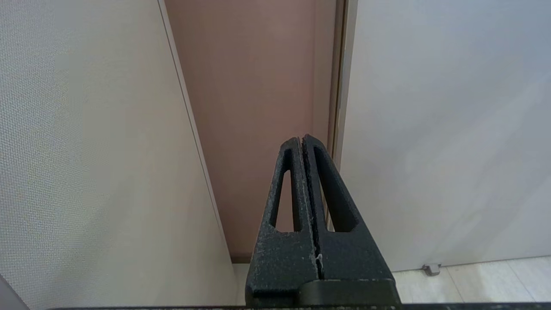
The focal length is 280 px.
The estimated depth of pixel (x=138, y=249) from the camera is 33.3cm.
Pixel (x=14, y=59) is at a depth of 18.9cm.
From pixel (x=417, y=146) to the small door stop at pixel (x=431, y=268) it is 47.5cm.
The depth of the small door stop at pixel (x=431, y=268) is 84.4cm.
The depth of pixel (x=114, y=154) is 29.3cm.
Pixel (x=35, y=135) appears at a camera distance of 20.3cm.
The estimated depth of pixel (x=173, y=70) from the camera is 45.0cm.
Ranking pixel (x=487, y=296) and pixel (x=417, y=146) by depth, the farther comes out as pixel (x=487, y=296).
